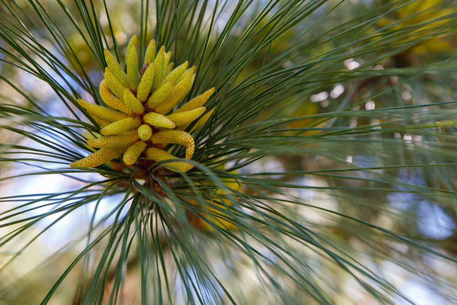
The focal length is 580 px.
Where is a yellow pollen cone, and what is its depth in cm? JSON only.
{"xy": [132, 63], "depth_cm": 30.5}
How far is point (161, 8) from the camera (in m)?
0.331
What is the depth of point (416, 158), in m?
0.401
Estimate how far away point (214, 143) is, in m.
0.322
